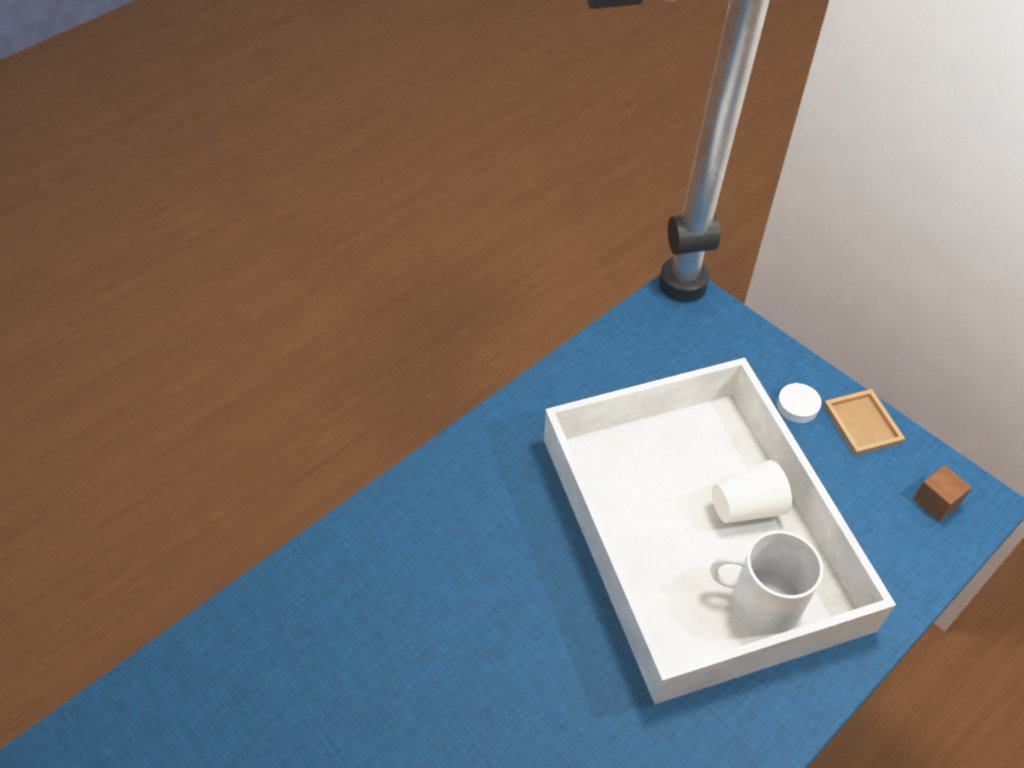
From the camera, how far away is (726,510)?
128.1 centimetres

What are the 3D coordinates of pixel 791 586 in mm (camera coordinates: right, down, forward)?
(357, 258, 1258)

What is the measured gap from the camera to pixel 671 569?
4.186 feet

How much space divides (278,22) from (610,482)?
9.042ft

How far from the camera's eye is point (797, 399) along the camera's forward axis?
1.431 metres

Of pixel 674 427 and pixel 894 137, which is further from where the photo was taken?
pixel 894 137

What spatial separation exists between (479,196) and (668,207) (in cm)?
56.2

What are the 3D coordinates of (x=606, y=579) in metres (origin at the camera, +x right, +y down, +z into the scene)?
(0.120, 0.248, 1.248)

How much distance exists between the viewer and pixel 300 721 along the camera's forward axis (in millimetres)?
1153

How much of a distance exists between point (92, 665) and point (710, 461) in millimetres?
1400

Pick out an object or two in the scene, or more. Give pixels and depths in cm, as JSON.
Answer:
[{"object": "cube", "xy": [942, 493], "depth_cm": 130.1}, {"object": "mug", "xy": [777, 572], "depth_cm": 126.8}]

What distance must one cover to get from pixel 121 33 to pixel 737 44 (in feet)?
9.550

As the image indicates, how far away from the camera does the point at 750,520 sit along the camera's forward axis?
132.2 centimetres

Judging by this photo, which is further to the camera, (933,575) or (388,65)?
(388,65)

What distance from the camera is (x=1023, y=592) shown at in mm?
2151

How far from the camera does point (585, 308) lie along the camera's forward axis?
2.663 meters

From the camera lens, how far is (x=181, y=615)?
2104 millimetres
